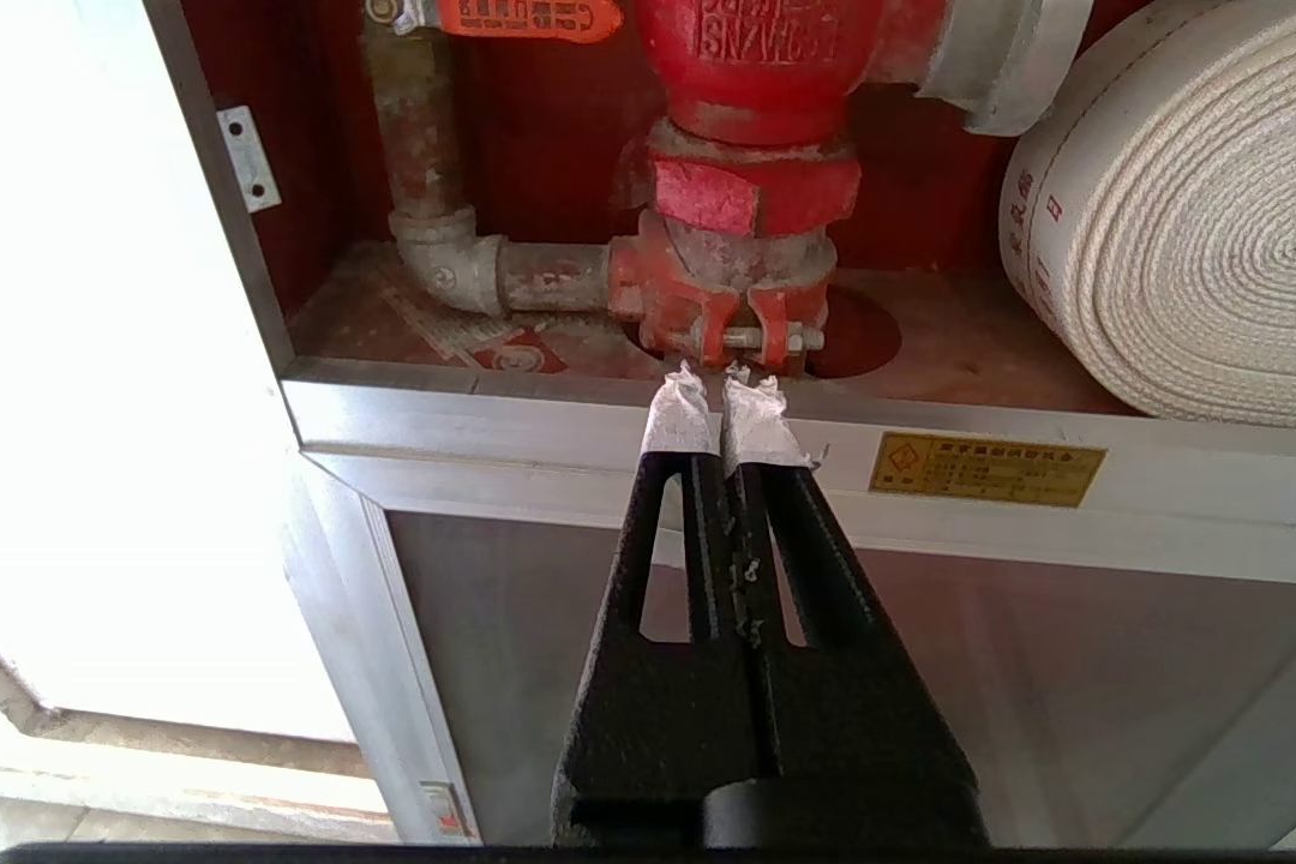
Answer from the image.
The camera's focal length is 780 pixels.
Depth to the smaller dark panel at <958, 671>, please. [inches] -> It's roughly 16.7 inches from the lens.
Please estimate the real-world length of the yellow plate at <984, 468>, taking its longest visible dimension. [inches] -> It measures roughly 3.7 inches.
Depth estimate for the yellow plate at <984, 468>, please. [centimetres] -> I'd say 33.0 centimetres.
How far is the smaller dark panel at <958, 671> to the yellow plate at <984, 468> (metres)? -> 0.153 metres or so.
